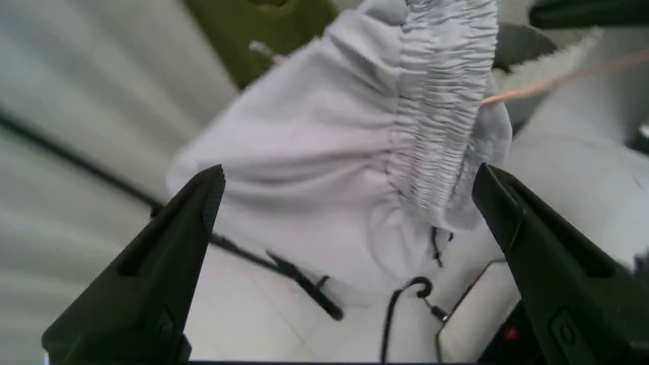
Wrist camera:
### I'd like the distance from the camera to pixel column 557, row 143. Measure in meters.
1.179 meters or so.

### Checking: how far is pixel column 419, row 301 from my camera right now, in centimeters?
109.3 centimeters.

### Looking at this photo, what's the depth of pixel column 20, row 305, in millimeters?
Depth: 1191 millimeters.

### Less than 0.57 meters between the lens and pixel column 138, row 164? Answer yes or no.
No.

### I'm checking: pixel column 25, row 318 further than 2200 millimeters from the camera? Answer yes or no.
No.

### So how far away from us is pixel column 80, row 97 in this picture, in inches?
Estimated at 39.5 inches.

